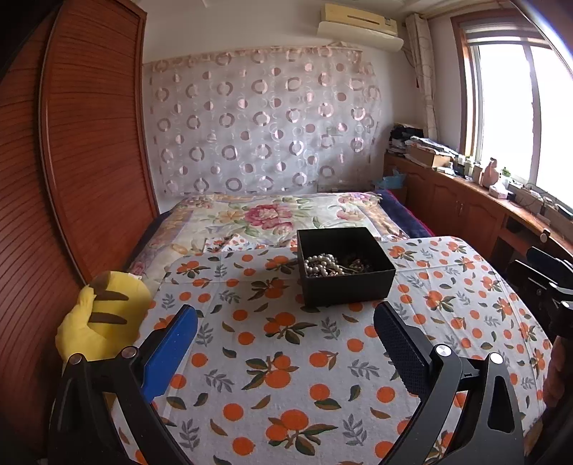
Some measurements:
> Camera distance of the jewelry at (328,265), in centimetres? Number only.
33.6
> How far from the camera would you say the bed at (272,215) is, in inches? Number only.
48.3
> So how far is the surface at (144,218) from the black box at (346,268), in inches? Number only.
45.8
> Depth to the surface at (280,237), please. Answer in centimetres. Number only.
102.7
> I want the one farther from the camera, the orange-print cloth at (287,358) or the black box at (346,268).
black box
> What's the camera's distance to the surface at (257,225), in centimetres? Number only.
112.9
